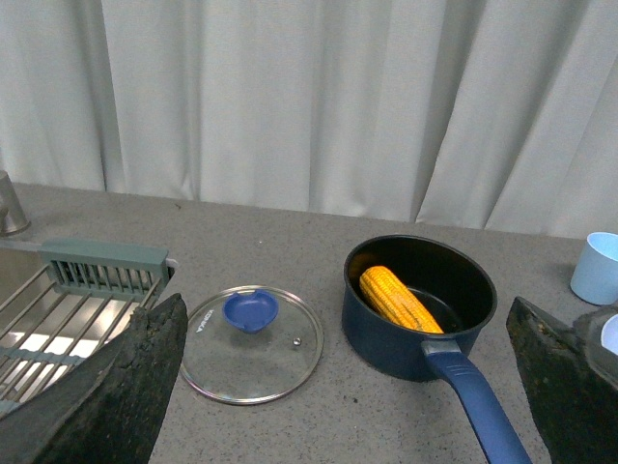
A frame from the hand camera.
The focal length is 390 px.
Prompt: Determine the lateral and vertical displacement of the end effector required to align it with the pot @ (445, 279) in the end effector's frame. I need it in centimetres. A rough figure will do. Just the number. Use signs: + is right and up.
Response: +17, -23

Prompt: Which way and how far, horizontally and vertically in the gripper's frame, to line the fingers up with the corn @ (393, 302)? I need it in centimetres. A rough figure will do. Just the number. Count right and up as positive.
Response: +9, -22

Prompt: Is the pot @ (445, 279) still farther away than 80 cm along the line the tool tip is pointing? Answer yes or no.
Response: no

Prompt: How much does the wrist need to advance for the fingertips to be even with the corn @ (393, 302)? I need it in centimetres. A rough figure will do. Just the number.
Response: 26

